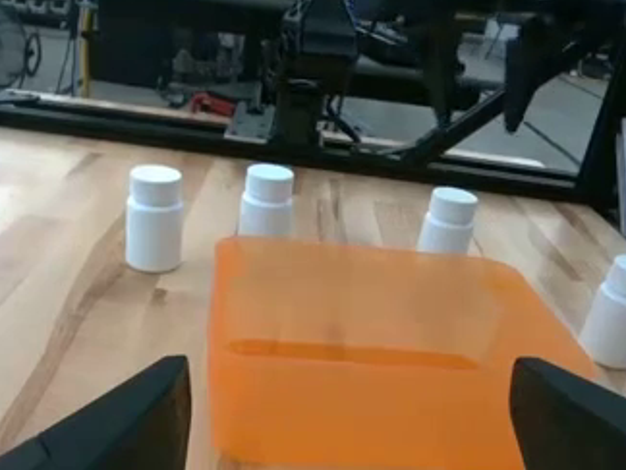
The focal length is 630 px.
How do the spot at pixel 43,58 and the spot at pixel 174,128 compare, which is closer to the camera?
The spot at pixel 174,128.

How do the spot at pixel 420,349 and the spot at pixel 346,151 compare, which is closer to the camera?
The spot at pixel 420,349.

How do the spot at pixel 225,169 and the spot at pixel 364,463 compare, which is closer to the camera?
The spot at pixel 364,463.

